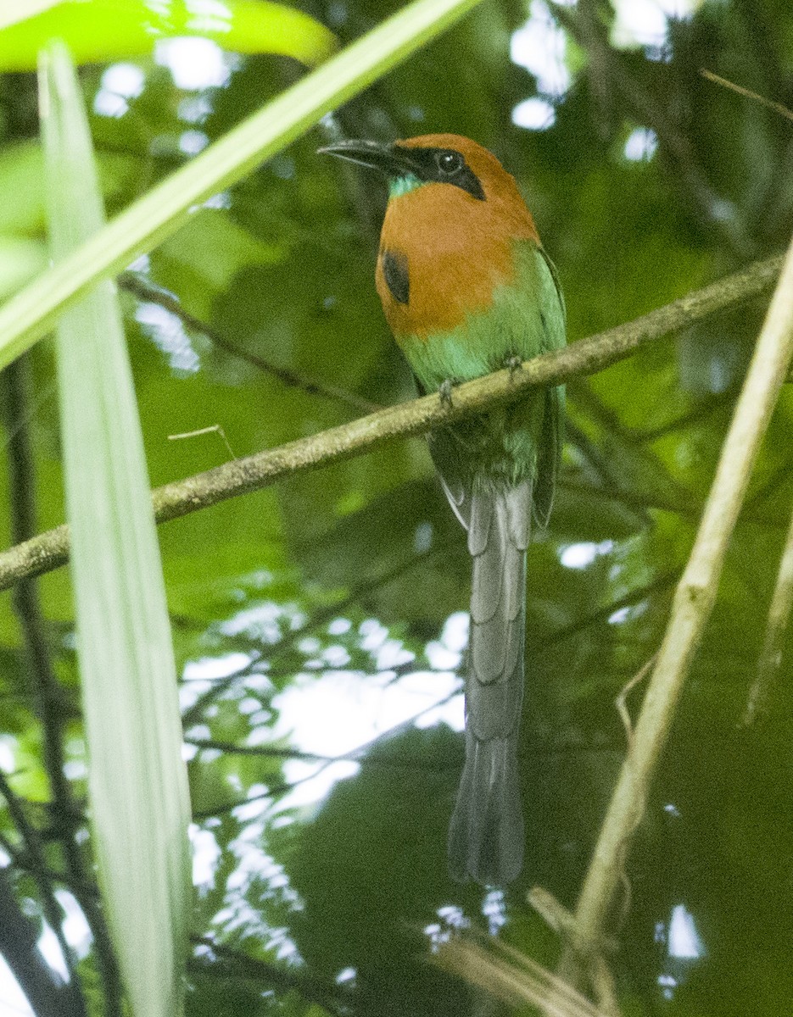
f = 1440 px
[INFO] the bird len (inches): 12.2
